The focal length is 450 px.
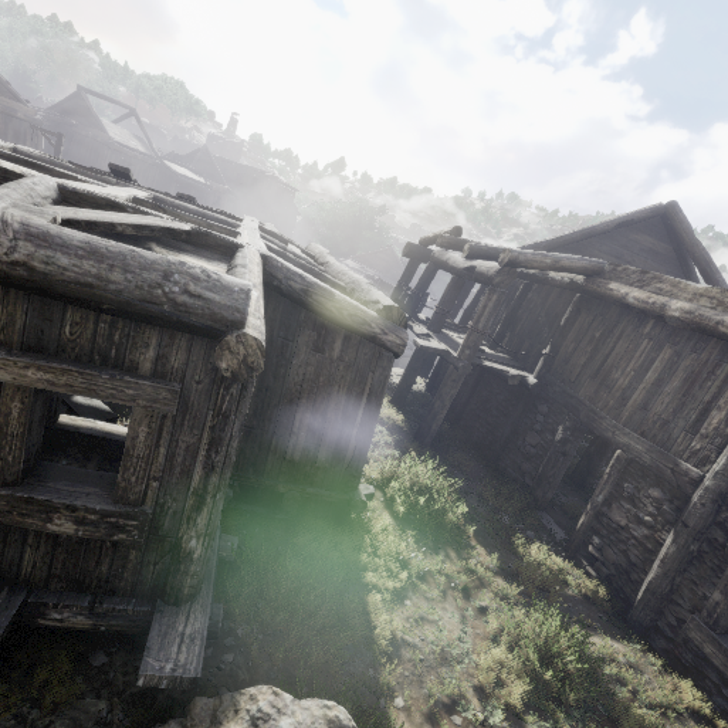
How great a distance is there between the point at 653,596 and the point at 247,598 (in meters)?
6.33

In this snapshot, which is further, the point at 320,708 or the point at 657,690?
the point at 657,690

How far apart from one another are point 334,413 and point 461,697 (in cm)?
364

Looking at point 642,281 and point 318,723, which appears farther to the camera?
point 642,281

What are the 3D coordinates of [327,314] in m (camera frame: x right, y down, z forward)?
(-0.51, -0.68, 6.17)

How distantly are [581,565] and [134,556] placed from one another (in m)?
7.88

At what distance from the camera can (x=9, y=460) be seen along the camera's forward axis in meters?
3.49

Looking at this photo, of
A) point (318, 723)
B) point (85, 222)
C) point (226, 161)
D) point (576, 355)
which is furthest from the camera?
point (226, 161)

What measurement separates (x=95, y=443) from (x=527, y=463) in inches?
354

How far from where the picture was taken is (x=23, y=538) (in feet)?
12.2

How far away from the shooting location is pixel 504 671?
5.53 meters

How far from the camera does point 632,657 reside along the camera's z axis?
264 inches

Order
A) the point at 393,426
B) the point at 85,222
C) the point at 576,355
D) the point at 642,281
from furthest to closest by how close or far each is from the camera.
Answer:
the point at 393,426 → the point at 576,355 → the point at 642,281 → the point at 85,222

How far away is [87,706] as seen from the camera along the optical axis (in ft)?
12.2

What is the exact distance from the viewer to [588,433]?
61.8 ft

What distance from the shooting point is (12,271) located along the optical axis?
307 centimetres

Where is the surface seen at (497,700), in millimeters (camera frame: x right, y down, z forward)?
(1503, 3808, 5243)

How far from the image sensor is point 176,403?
11.9 feet

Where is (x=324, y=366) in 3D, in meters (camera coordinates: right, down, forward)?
(-0.57, 0.03, 6.43)

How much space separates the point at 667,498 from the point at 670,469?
1.59 ft

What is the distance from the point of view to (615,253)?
1584 cm

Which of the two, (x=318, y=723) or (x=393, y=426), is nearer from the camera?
(x=318, y=723)

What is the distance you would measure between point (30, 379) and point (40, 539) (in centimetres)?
147
